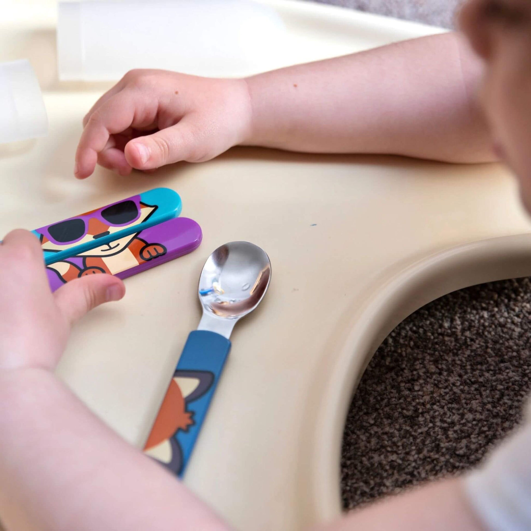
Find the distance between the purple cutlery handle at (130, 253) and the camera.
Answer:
Approx. 43.6 cm.
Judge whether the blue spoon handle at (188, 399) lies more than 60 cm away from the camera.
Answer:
No.
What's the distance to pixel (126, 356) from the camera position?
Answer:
Approx. 40.1 cm.
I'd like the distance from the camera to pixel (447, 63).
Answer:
Approx. 53.9 cm.
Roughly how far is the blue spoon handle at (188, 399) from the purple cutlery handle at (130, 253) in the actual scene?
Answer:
Approx. 9.5 cm.
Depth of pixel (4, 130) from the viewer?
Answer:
Approx. 49.9 cm.
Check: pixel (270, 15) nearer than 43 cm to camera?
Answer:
No.
